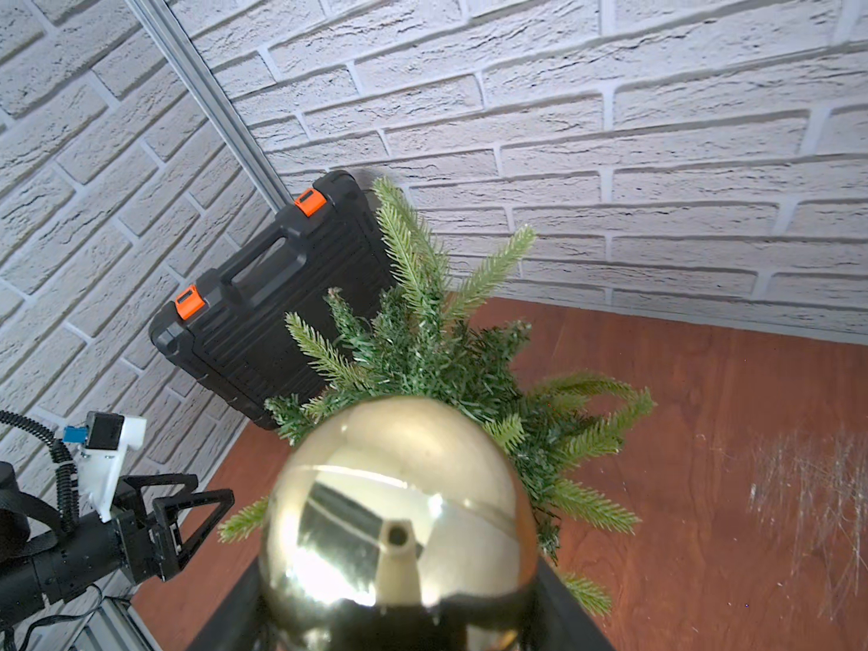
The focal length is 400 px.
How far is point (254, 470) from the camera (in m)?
0.705
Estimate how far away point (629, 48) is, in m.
0.375
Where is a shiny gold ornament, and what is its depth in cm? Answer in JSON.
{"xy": [397, 557], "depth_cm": 6.9}
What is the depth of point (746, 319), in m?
0.518
